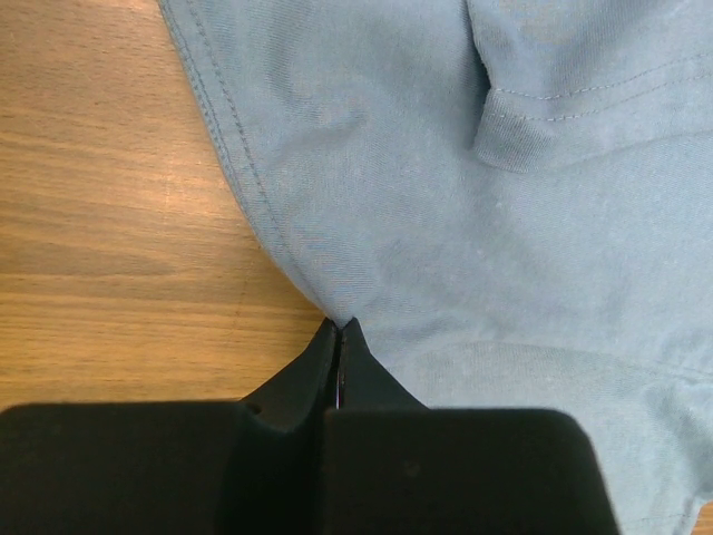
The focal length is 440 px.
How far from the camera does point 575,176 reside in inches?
6.08

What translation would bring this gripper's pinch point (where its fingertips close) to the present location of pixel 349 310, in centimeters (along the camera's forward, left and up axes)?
(0.9, -0.3, 0.5)

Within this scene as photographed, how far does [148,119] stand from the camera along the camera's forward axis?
0.135 meters

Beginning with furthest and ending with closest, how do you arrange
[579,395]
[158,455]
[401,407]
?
[579,395] → [401,407] → [158,455]

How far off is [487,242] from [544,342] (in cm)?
5.7

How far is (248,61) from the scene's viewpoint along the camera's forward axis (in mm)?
127

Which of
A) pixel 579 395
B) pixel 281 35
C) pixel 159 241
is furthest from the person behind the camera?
pixel 579 395

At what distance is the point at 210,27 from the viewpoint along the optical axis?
0.122 m

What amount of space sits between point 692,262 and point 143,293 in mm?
217

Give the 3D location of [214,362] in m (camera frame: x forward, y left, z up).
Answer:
(0.178, 0.059, -0.037)

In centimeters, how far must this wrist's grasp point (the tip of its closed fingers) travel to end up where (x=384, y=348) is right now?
3.1

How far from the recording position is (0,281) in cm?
15.3

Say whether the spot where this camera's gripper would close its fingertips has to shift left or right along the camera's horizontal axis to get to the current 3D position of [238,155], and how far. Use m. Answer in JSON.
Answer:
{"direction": "left", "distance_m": 0.031}

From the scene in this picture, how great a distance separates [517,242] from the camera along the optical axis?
162 mm

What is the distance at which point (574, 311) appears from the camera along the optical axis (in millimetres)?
178

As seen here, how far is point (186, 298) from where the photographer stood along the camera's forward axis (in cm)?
16.3

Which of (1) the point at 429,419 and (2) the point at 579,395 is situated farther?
(2) the point at 579,395

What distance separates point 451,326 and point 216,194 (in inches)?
3.99

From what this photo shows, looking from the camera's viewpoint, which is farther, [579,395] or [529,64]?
[579,395]

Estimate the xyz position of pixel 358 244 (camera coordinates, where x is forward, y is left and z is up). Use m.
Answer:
(0.154, 0.000, 0.010)

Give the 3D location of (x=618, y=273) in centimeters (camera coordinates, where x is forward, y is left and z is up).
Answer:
(17.4, -10.4, 0.0)

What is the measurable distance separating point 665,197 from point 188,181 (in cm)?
17.2

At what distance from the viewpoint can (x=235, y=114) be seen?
0.432 ft

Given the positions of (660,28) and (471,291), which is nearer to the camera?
(660,28)

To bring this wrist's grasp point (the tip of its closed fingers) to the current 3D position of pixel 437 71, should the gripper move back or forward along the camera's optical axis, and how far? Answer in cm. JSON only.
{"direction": "back", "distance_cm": 1.8}

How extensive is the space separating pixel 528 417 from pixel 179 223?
5.58 inches

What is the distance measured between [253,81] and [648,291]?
17.2 centimetres
